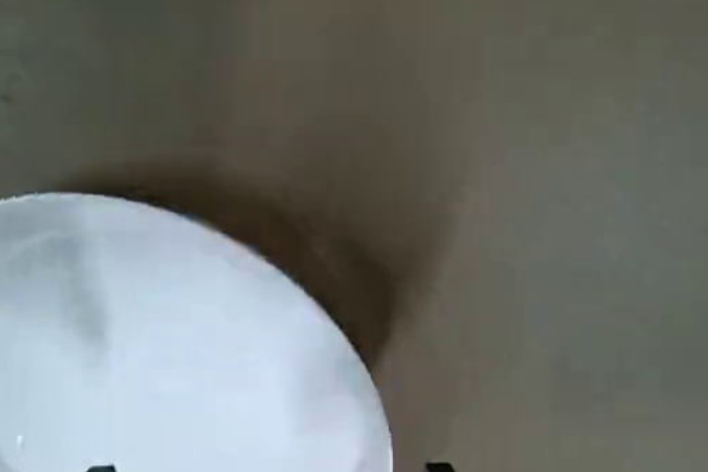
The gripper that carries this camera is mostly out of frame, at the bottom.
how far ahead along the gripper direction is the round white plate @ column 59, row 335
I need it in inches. 1.6
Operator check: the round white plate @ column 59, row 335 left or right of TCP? left
